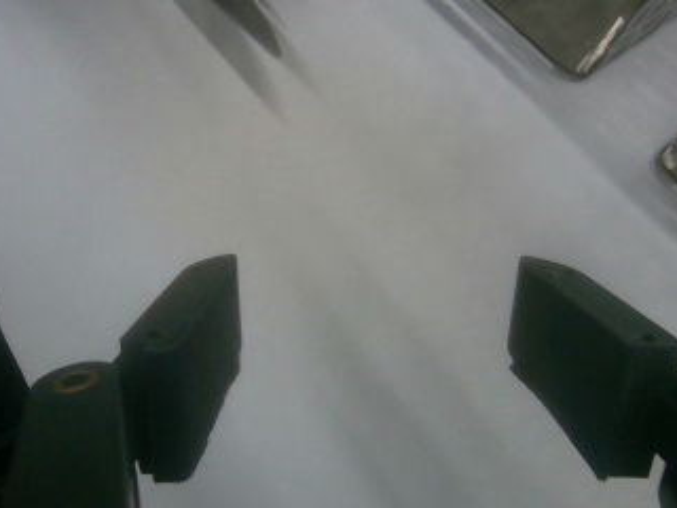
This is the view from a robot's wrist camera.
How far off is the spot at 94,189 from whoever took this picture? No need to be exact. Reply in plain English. 192mm from the camera.
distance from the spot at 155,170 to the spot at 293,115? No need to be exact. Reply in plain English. Around 65mm.
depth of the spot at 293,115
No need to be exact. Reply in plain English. 210mm.
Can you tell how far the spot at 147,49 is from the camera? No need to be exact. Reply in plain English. I'd say 220mm.
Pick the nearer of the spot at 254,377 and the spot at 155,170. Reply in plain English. That's the spot at 254,377.
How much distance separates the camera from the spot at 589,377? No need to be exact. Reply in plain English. About 75mm from the camera.
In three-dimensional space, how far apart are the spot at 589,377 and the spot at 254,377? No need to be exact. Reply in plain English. It comes to 120mm.
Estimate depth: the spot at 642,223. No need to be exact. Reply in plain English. Roughly 197mm.
